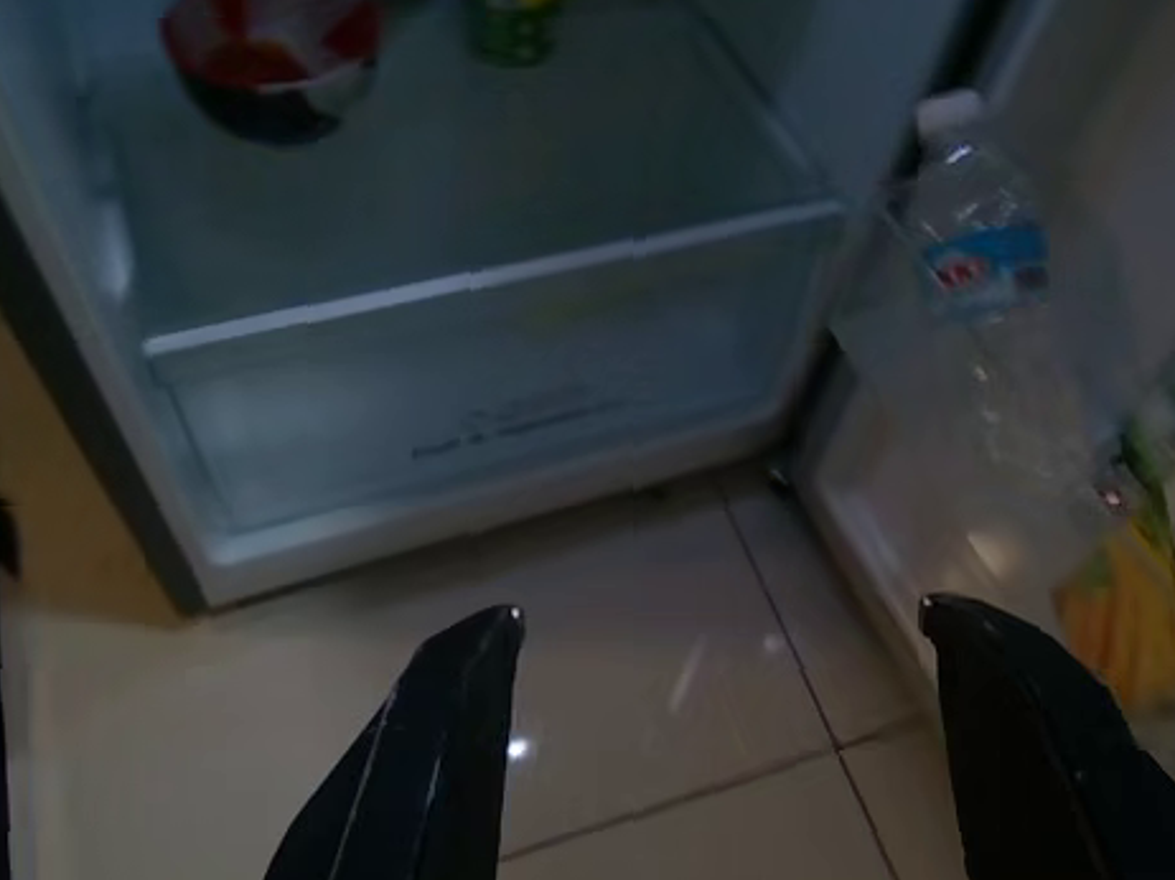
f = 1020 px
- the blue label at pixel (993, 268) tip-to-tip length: 48 mm
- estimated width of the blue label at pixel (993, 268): 33 mm
